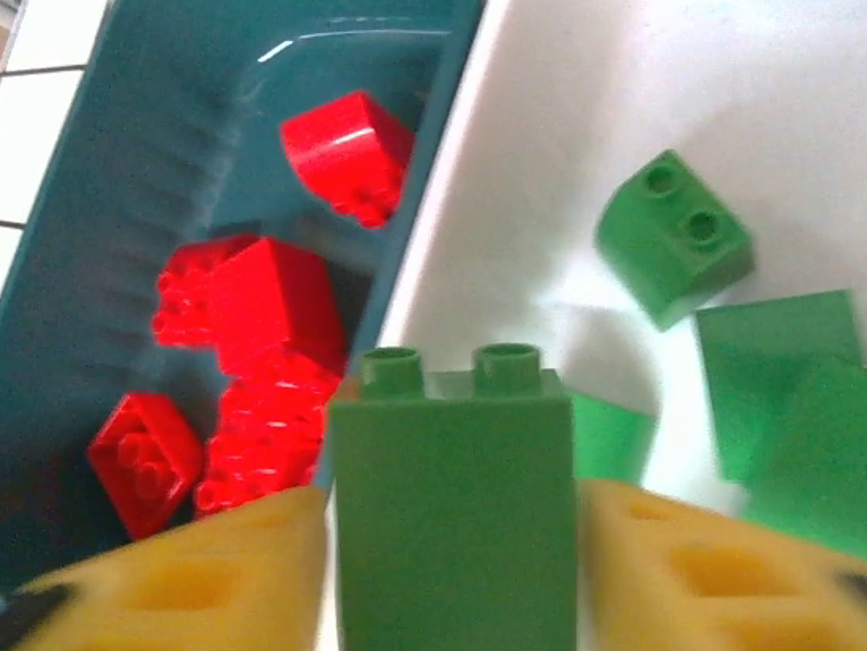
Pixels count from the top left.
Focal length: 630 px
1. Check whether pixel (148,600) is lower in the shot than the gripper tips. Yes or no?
yes
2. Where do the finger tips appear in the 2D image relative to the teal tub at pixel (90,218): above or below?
below
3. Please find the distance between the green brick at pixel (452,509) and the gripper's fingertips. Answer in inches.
0.7 in
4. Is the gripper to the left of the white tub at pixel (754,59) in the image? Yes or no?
yes
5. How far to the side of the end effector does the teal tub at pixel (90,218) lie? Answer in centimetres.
left 13.6 cm
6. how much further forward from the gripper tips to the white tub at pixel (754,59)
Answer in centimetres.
12.3 cm
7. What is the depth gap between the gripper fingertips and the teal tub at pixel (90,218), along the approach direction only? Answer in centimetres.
15.7 cm
